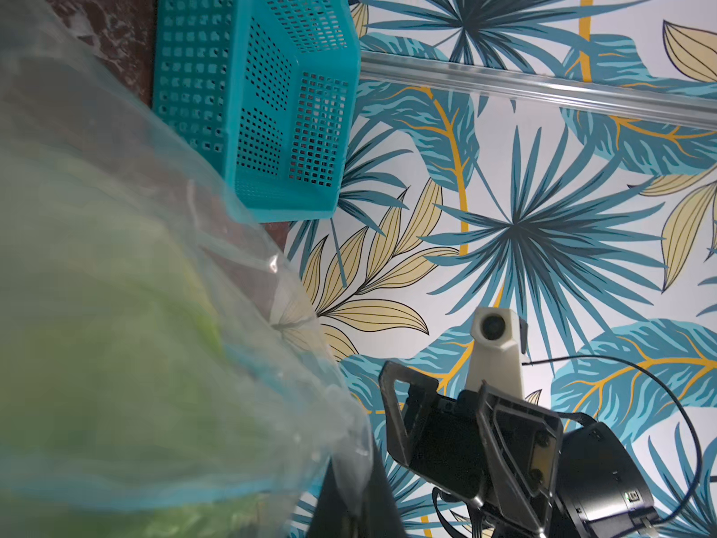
Question: Seen from the camera, which is farther off, the surface at <709, 323> or the surface at <514, 360>?
A. the surface at <514, 360> B. the surface at <709, 323>
Answer: B

Question: Where along the depth axis is the surface at <213, 37>, counting from the camera?
A. 662 mm B. 131 mm C. 386 mm D. 225 mm
Answer: D

Question: How far away does the surface at <658, 36> sit from the point where this was shot?
A. 954 mm B. 667 mm C. 467 mm
Answer: C

Question: How much further from the lens than the surface at <119, 52> is the surface at <255, 140>?
A. 113 mm B. 201 mm C. 63 mm D. 36 mm
Answer: B

Question: What depth would a depth sensor at the camera report for the surface at <560, 278>?
A. 610 mm B. 343 mm C. 193 mm
Answer: A

Question: Let me check the distance from the surface at <560, 278> to the surface at <255, 140>.
A. 611 mm B. 1238 mm
Answer: A

